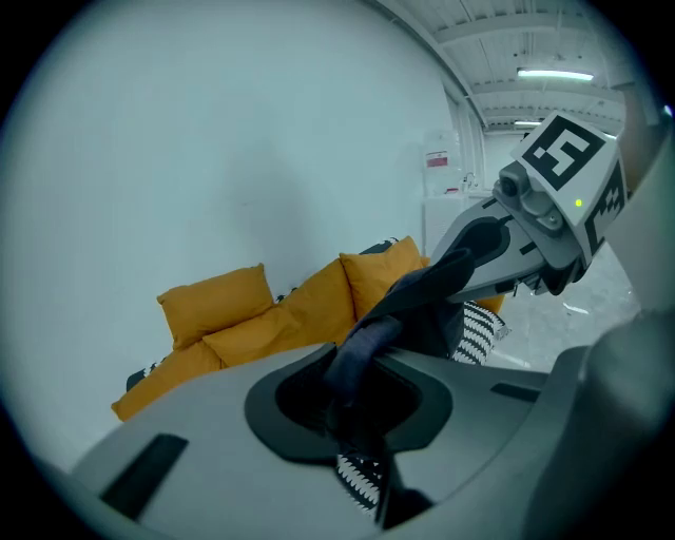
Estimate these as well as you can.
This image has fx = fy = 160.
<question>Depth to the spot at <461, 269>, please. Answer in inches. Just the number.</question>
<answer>2.8</answer>
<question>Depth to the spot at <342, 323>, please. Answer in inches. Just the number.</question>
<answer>22.3</answer>
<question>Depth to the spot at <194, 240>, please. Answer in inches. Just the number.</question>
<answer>15.6</answer>
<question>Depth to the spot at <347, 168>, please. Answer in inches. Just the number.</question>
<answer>26.8</answer>
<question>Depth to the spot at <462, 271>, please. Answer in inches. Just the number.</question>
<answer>2.8</answer>
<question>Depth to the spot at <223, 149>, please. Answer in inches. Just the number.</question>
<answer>14.8</answer>
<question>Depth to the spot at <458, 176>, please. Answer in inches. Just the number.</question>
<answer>36.2</answer>
